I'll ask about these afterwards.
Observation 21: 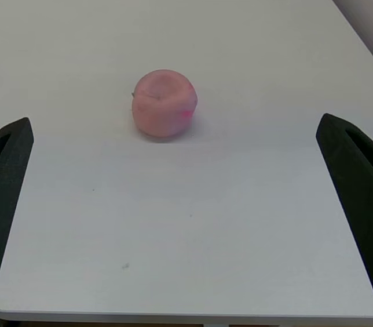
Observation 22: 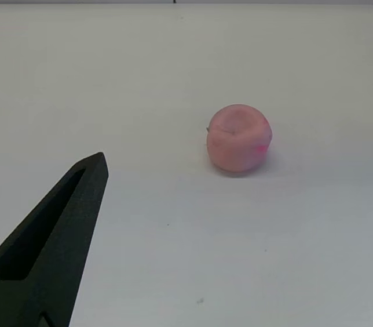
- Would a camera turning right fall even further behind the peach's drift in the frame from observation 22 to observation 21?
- Yes.
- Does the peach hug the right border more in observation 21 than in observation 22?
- No.
